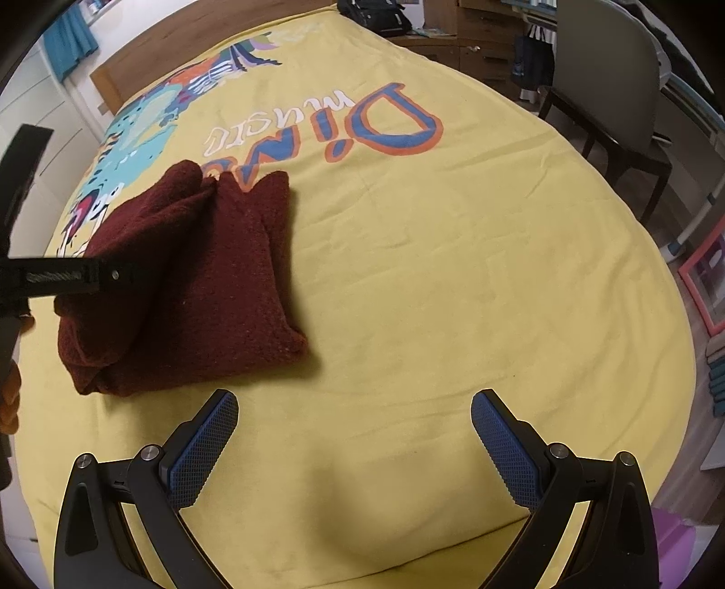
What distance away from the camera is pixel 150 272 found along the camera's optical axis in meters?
0.187

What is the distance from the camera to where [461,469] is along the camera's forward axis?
15.3 cm

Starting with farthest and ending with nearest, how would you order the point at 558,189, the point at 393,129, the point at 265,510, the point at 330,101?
the point at 330,101 → the point at 393,129 → the point at 558,189 → the point at 265,510

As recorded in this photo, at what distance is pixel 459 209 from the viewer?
0.770ft

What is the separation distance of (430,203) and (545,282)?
126 mm

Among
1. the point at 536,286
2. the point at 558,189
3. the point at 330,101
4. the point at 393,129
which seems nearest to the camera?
the point at 536,286

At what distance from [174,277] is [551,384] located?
0.327 m

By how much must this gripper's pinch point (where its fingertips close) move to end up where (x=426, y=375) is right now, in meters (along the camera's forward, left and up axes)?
(0.054, -0.046, -0.008)

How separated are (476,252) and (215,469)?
27.9cm

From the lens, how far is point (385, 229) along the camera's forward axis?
0.236 meters

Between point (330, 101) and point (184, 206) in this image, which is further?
point (330, 101)

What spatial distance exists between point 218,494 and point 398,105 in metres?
0.519

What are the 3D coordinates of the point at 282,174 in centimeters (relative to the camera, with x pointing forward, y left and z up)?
(25.4, 7.7, 13.7)

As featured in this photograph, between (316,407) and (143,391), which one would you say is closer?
(316,407)

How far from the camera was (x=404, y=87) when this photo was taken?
37.5 cm

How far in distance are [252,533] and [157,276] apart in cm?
22.8

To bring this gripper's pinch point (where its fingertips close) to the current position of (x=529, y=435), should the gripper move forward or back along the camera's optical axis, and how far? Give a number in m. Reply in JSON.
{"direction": "back", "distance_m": 0.058}

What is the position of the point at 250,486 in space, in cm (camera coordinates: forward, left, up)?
(16.9, 8.1, -13.4)

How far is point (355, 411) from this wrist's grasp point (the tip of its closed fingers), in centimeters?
6.1

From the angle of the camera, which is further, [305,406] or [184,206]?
[184,206]

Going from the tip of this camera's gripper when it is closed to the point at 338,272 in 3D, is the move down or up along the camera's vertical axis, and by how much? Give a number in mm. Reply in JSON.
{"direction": "up", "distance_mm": 67}

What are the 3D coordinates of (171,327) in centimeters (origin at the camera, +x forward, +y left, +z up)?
(20.4, 16.3, -1.5)

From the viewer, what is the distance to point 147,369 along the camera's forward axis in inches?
7.85

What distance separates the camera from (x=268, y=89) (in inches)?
18.76

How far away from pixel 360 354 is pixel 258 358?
0.074 metres

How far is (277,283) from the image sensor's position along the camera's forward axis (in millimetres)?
216

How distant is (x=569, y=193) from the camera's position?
22.9 cm
